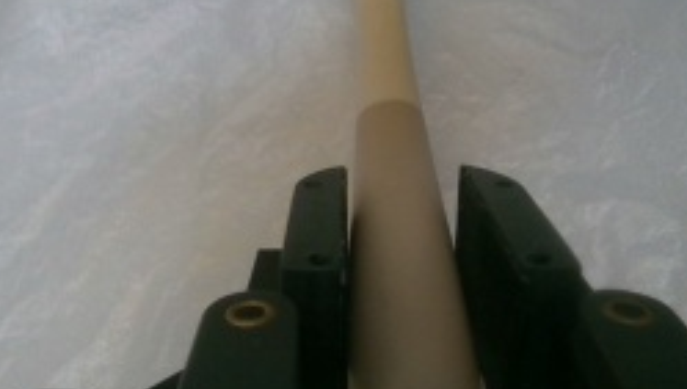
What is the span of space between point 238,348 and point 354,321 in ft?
0.081

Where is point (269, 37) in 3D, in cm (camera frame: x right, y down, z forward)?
(-2.5, -5.2, 19.9)

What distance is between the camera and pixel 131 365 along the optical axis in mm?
132

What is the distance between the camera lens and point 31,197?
0.167 metres

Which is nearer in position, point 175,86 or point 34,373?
point 34,373

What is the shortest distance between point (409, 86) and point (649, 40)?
0.265 feet

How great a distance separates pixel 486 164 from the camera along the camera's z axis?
0.156 metres

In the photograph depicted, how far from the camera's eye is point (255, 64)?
191 millimetres

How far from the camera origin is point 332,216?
0.292 feet

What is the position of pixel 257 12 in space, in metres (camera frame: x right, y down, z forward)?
(-0.030, -0.064, 0.209)

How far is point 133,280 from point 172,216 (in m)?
0.020

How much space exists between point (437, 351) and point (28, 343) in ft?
0.348

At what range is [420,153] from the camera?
0.392 feet

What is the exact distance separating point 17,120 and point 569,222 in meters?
0.166

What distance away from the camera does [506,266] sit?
0.077m

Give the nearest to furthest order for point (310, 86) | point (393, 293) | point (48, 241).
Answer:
1. point (393, 293)
2. point (48, 241)
3. point (310, 86)

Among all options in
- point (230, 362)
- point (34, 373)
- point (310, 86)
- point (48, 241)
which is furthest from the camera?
point (310, 86)

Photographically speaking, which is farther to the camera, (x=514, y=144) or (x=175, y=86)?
(x=175, y=86)

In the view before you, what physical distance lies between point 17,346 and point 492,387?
0.370ft

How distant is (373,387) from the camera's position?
2.92 inches

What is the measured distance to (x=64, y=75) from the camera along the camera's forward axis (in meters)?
0.199

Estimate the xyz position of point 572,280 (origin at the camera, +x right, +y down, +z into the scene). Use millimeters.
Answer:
(28, 10, 73)

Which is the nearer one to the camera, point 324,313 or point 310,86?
point 324,313
